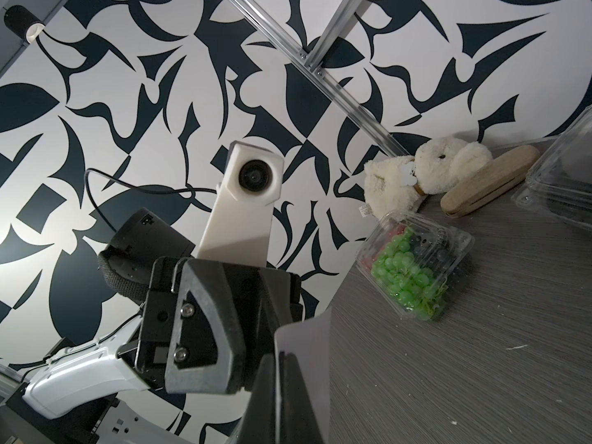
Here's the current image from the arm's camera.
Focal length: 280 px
Measured sideways from the fingers, the position of the mixed green grape box seen at column 413, row 267 is 20.9 centimetres to the right.
The distance from the camera to the mixed green grape box seen at column 413, row 267 is 44.3 centimetres.
